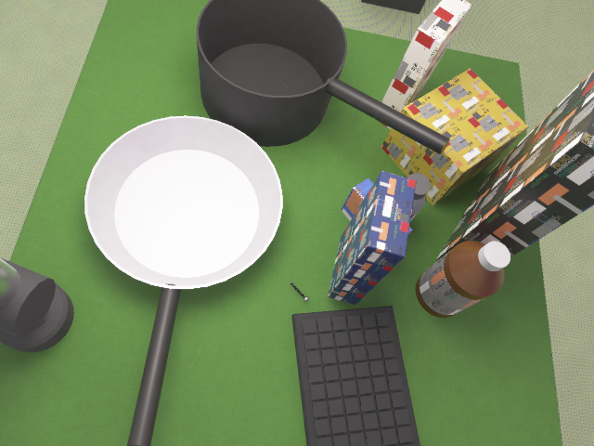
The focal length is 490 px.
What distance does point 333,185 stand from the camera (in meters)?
0.701

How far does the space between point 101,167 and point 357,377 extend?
406mm

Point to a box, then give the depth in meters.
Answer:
(425, 53), 0.616 meters

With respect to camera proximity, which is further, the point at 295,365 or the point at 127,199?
the point at 127,199

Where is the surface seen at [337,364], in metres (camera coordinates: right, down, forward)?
(0.048, 0.169, 0.584)

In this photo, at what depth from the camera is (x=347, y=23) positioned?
1.700 metres

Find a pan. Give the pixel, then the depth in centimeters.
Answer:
(180, 221), 63.8 centimeters

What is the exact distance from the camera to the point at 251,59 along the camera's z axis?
2.515 ft

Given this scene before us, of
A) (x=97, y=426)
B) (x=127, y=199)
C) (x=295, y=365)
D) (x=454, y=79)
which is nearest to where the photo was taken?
(x=97, y=426)

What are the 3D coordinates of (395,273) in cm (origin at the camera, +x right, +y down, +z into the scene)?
(13.3, 6.8, 66.0)

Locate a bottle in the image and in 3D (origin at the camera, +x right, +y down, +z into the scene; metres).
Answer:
[462,278], at (0.185, 0.062, 0.548)

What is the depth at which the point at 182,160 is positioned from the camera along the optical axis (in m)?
0.675

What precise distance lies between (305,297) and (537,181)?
29.7 cm

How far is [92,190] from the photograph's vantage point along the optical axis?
1.962ft

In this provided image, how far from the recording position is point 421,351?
0.621 m

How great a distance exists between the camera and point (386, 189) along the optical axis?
497 millimetres

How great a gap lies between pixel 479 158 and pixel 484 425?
0.332 m

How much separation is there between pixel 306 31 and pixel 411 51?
0.187 m

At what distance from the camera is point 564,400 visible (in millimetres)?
1270

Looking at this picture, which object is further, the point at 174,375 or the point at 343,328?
the point at 343,328
